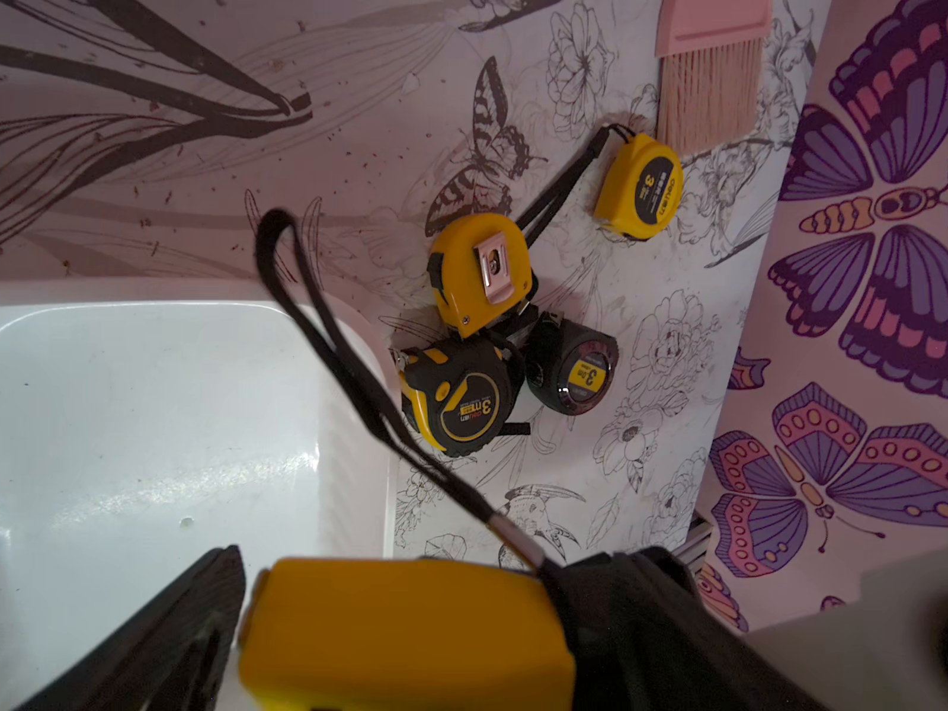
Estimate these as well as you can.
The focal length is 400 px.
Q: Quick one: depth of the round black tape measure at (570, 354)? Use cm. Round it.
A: ~25 cm
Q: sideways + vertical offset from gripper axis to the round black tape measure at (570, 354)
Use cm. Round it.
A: Right: 9 cm; down: 3 cm
